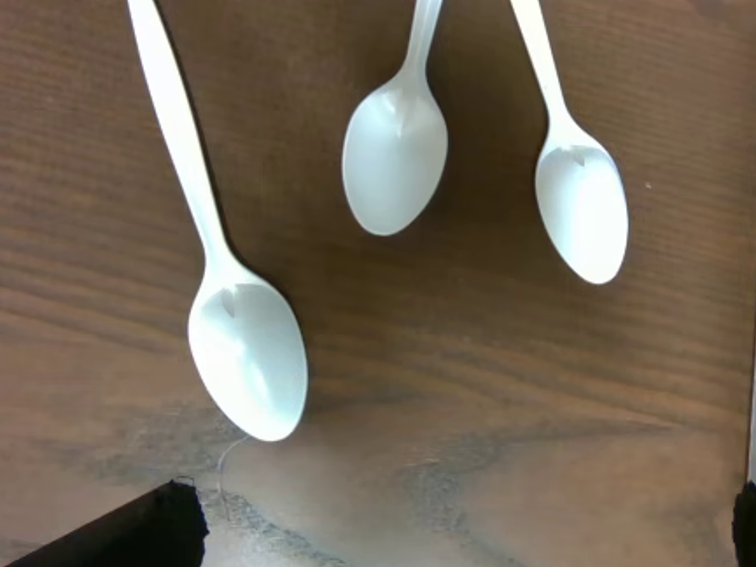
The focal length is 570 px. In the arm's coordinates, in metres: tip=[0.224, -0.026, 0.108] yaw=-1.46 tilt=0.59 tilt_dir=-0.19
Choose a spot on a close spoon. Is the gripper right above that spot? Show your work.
Close spoon: pixel (394, 147)
Spot straight below the gripper: (396, 436)
Gap right in the image ~ -0.004 m
Gap up in the image ~ 0.105 m
Image right, in the arm's axes = (cos(yaw), sin(yaw)) = (cos(-1.46), sin(-1.46)) = (0.111, -0.994)
Image up, in the arm's axes = (-sin(yaw), cos(yaw)) = (0.994, 0.111)
Move = gap right * image right + gap up * image up = -0.004 * (0.111, -0.994) + 0.105 * (0.994, 0.111) = (0.104, 0.016) m
New position = tip + move = (0.224, -0.026) + (0.104, 0.016) = (0.328, -0.010) m
Length of the move = sqrt(0.104**2 + 0.016**2) = 0.105 m
Lined up (within 0.02 m)? 0.105 >= 0.02, so no
